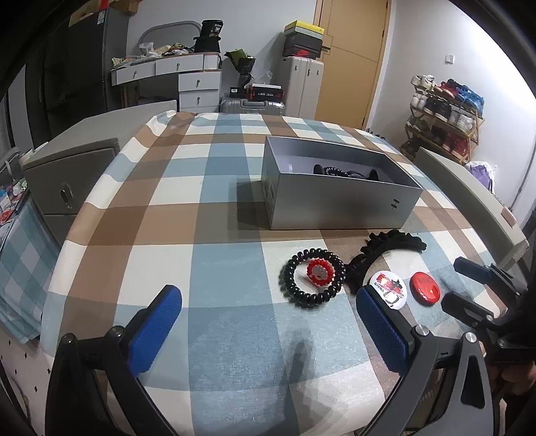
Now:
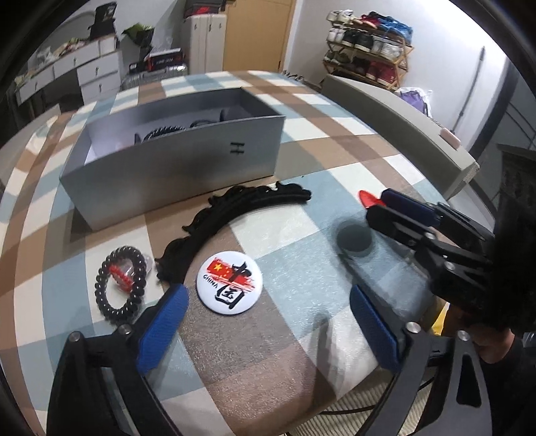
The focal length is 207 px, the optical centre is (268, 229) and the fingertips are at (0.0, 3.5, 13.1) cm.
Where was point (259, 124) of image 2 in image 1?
[408, 191]
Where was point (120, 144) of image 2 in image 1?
[292, 166]
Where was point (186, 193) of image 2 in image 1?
[348, 224]
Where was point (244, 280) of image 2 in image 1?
[398, 290]
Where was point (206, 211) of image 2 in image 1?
[377, 241]
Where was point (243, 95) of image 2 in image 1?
[384, 161]
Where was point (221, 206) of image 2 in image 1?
[388, 241]
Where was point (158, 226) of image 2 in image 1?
[333, 242]
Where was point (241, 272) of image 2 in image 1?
[396, 285]
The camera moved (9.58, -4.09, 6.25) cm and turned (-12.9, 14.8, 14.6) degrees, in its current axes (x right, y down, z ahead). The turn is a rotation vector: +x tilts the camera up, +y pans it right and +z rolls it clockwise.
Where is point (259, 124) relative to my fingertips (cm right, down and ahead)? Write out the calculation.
Match in image 1: (408, 191)
Lens distortion: too large to triangulate
Depth ≈ 14.4 cm
Right of the camera ≈ -0.7 cm
Down from the camera ≈ -8.0 cm
Offset = (right, down, depth) - fingertips = (-0.7, -8.0, 14.4) - (0.0, 3.5, 13.1) = (-0.7, -11.5, 1.3) cm
Between the fingers? no
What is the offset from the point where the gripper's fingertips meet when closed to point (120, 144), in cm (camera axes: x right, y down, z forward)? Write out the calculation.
Match in image 1: (292, 166)
Lens distortion: too large to triangulate
Depth ≈ 16.5 cm
Right of the camera ≈ -15.8 cm
Down from the camera ≈ -9.1 cm
Offset = (right, down, depth) - fingertips = (-15.8, -9.1, 16.5) - (0.0, 3.5, 13.1) = (-15.8, -12.6, 3.4) cm
Between the fingers? no
